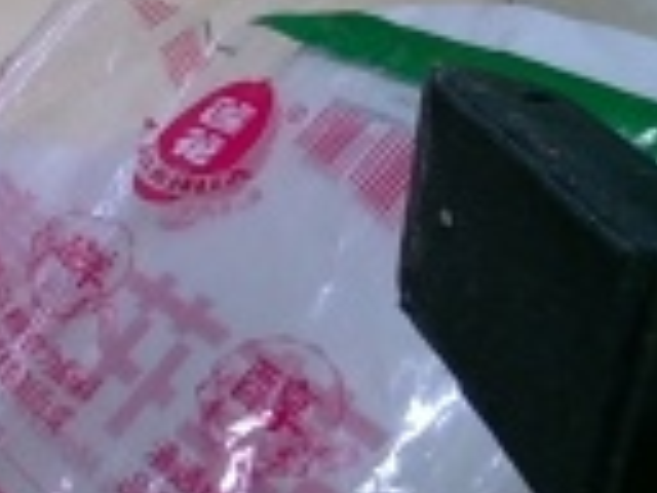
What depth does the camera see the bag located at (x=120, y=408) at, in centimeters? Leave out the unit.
16

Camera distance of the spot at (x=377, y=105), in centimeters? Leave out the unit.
18

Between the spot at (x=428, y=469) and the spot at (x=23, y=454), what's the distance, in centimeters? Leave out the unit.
6

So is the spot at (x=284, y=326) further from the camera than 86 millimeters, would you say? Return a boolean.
True

